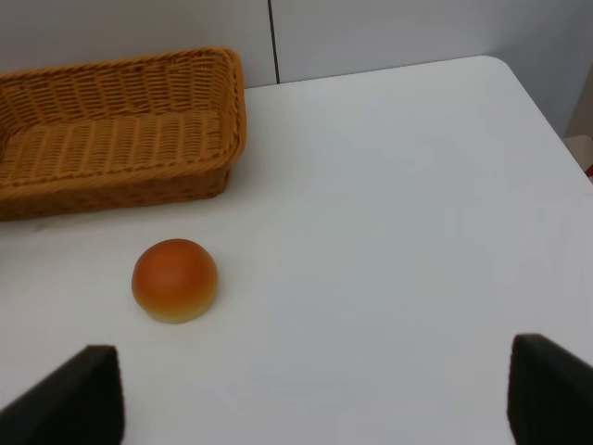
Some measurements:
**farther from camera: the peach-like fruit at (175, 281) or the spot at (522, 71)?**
spot at (522, 71)

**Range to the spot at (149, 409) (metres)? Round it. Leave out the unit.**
0.40

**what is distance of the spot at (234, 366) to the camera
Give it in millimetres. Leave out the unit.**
418

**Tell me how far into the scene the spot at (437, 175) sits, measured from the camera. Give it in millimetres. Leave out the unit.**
537

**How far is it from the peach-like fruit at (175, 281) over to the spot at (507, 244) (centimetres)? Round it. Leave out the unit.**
27

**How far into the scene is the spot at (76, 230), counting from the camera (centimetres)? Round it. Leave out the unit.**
53

